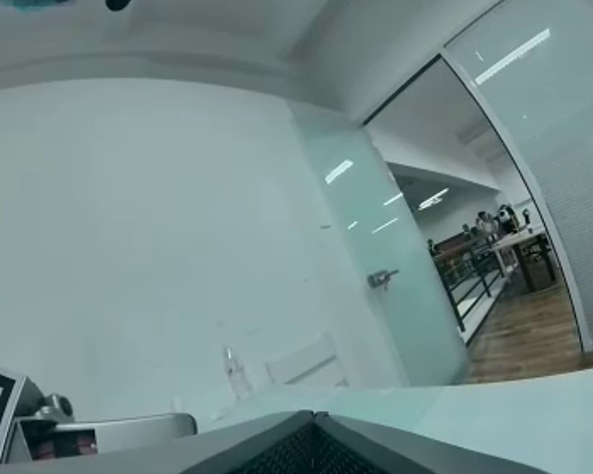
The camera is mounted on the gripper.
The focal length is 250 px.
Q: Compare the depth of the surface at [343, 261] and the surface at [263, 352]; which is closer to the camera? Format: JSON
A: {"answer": "surface at [263, 352]"}
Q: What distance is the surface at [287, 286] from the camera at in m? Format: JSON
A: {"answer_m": 1.17}
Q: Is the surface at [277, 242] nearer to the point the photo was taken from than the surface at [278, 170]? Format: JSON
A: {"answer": true}
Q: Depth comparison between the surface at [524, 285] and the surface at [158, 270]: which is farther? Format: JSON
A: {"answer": "surface at [524, 285]"}
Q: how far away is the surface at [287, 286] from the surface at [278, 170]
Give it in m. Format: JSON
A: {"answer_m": 0.69}
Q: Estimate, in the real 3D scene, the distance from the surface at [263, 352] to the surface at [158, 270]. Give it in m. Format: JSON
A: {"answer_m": 0.53}
